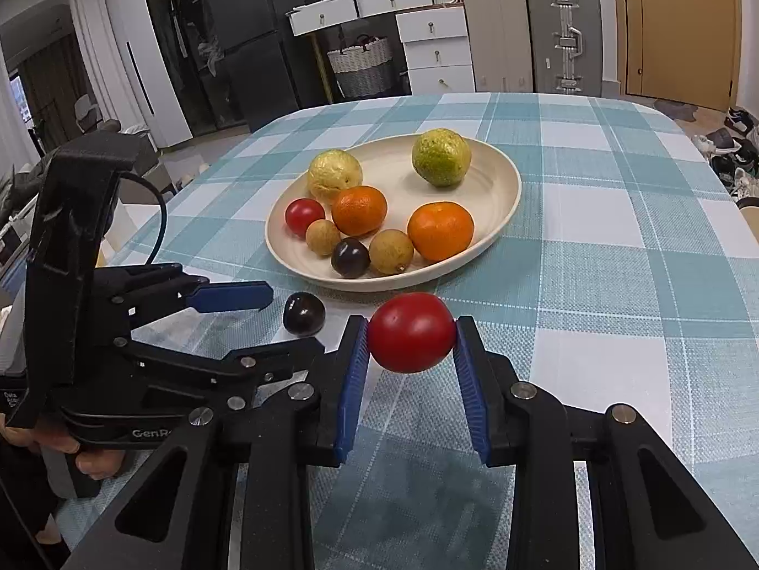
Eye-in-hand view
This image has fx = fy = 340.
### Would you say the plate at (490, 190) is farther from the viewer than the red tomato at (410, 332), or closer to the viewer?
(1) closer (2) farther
(2) farther

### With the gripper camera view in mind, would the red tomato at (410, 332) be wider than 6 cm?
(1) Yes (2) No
(2) No

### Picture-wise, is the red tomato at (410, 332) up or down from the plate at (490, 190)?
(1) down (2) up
(1) down

